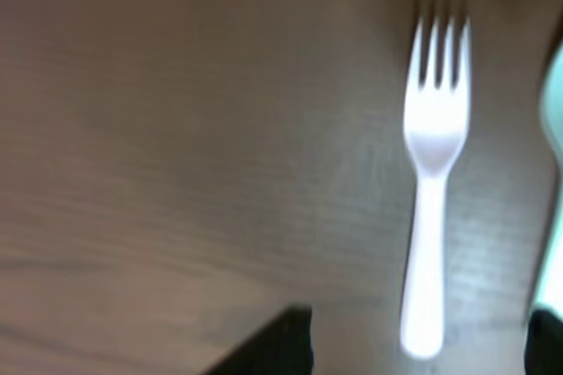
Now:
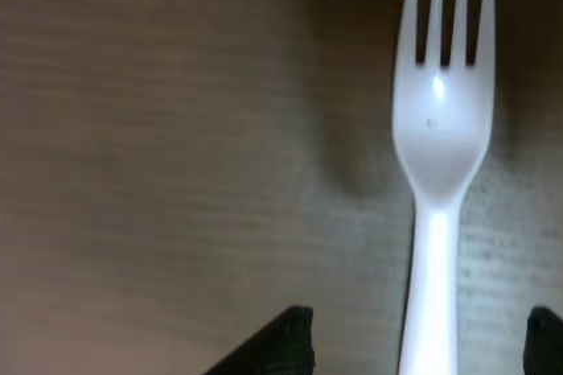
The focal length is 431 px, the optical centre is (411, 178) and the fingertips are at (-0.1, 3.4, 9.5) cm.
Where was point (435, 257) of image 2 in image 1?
[430, 216]
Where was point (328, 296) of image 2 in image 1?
[353, 245]
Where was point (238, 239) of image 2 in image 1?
[292, 201]
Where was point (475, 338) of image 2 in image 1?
[458, 279]
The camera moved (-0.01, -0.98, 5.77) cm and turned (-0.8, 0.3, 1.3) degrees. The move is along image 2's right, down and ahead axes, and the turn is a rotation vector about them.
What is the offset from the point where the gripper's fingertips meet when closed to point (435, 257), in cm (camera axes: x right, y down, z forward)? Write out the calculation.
Match in image 1: (430, 216)
Lens distortion: small
With the camera's turn undone = (430, 216) rotated by (0.8, -0.3, -1.3) degrees = (429, 210)
Shift in y = 210 − 257 = -47 px
Pixels from centre = 210 − 178 = 32 px
Depth = (focal length × move down − pixels from centre × move ahead) ÷ shift = (431 × (-0.98) − 32 × 5.77) ÷ (-47) = (-422.38 − 184.64) ÷ (-47) = -607.02 ÷ (-47) = 12.9 cm
Right of the camera = (x − centre x) × depth ÷ focal length = (435 − 411) × 12.9 ÷ 431 = 0.7 cm
Down from the camera = (y − centre y) × depth ÷ focal length = (257 − 178) × 12.9 ÷ 431 = 2.4 cm
From the fingertips = (right, down, depth) − fingertips = (0.7, 2.4, 12.9) − (-0.1, 3.4, 9.5) = (0.8, -1.0, 3.4) cm
Would the fingertips close on that exact spot? no
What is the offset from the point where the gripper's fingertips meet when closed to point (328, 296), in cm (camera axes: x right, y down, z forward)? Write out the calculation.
Match in image 1: (353, 245)
Lens distortion: small
With the camera's turn undone = (353, 245) rotated by (0.8, -0.3, -1.3) degrees = (352, 240)
Shift in y = 240 − 296 = -56 px
Pixels from centre = 240 − 178 = 62 px
Depth = (focal length × move down − pixels from centre × move ahead) ÷ shift = (431 × (-0.98) − 62 × 5.77) ÷ (-56) = (-422.38 − 357.74) ÷ (-56) = -780.12 ÷ (-56) = 13.9 cm
Right of the camera = (x − centre x) × depth ÷ focal length = (328 − 411) × 13.9 ÷ 431 = -2.7 cm
Down from the camera = (y − centre y) × depth ÷ focal length = (296 − 178) × 13.9 ÷ 431 = 3.8 cm
From the fingertips = (right, down, depth) − fingertips = (-2.7, 3.8, 13.9) − (-0.1, 3.4, 9.5) = (-2.6, 0.4, 4.4) cm
Would the fingertips close on that exact spot? no
